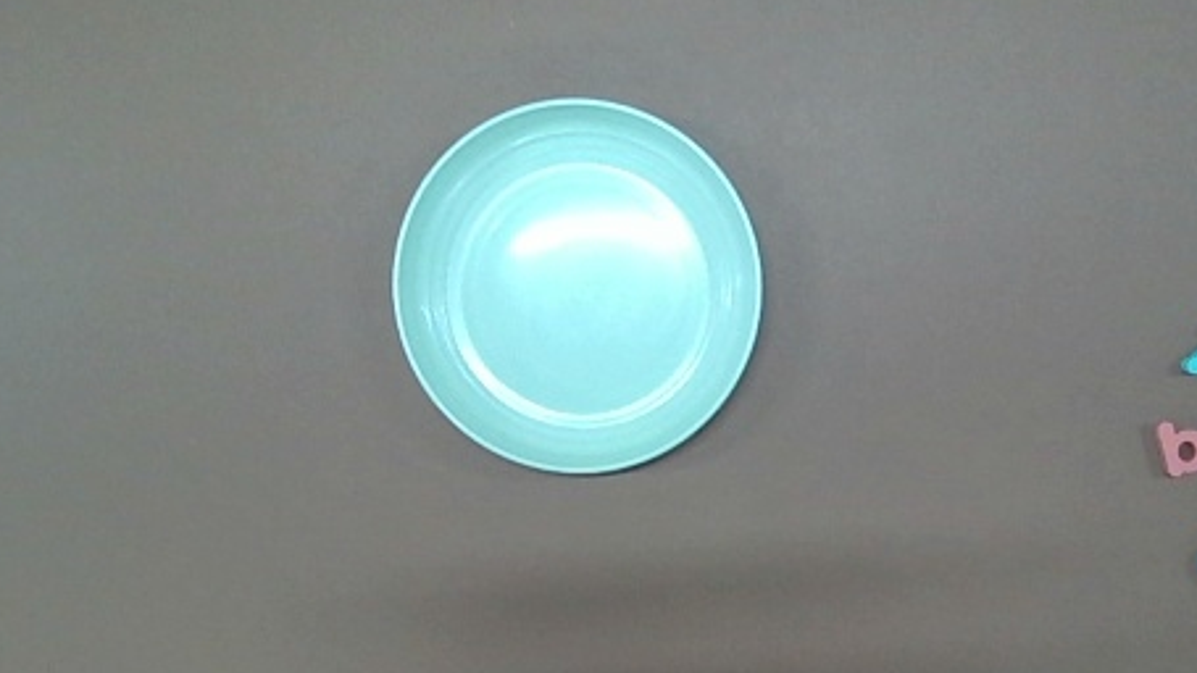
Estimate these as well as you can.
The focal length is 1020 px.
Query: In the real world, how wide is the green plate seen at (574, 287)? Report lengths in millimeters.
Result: 199 millimeters.
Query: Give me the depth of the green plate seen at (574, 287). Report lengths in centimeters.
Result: 56 centimeters.
